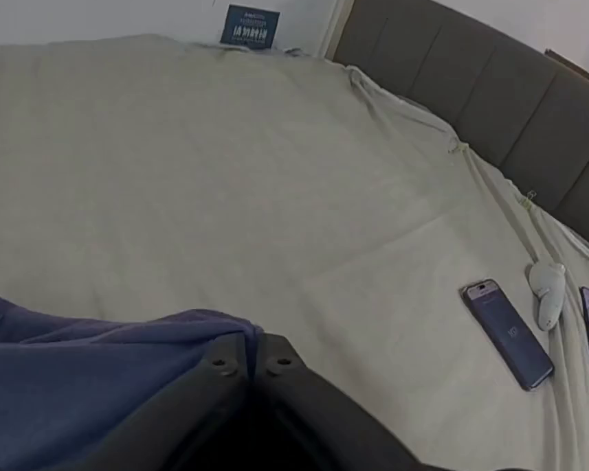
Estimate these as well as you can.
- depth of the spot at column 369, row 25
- It's 39.0in away.
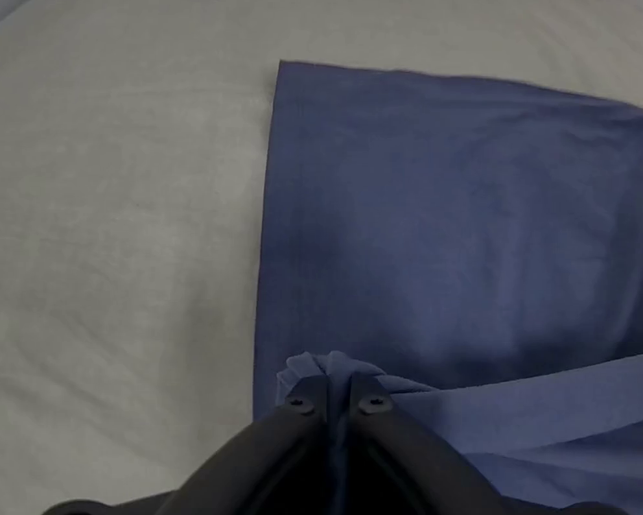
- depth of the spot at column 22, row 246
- It's 7.1in away.
